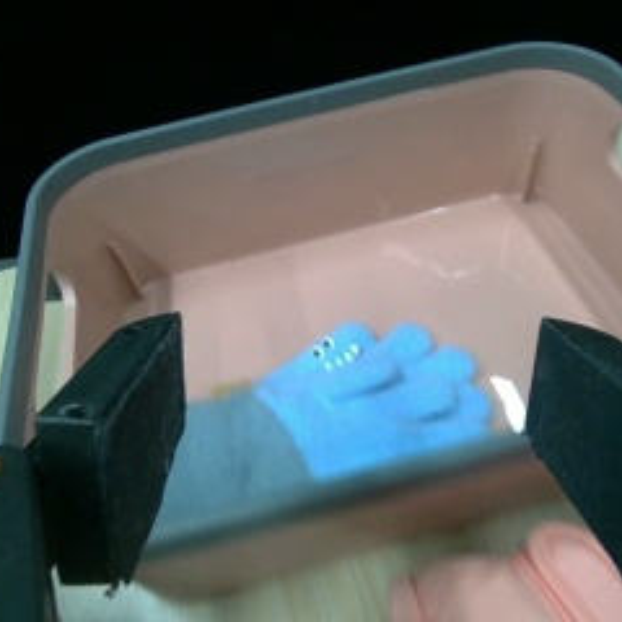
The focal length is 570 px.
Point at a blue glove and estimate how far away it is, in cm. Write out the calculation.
Location: (377, 400)
Endpoints: (277, 418), (475, 364)
Size in pixels = √((475 − 277)² + (418 − 364)²) = 205 px
Actual size ≈ 9.6 cm
Depth = focal length × actual size ÷ size in pixels = 570 × 9.6 ÷ 205 = 26.7 cm
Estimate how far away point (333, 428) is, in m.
0.248
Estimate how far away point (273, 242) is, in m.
0.327
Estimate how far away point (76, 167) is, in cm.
26.2
